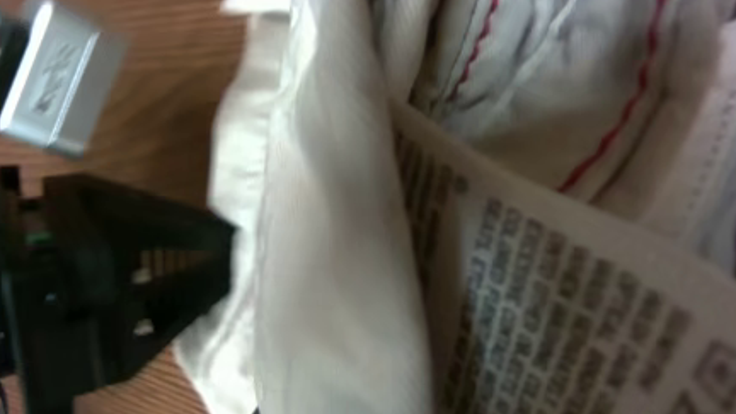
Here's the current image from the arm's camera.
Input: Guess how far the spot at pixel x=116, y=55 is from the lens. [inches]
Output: 6.5 inches
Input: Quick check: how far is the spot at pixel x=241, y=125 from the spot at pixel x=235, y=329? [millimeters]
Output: 91 millimeters
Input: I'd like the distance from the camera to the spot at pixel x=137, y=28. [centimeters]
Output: 29.5 centimeters
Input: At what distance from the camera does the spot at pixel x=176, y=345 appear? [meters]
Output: 0.266 meters
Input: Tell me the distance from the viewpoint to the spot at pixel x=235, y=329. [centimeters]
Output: 24.3 centimeters
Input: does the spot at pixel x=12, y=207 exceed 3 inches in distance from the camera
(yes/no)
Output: yes
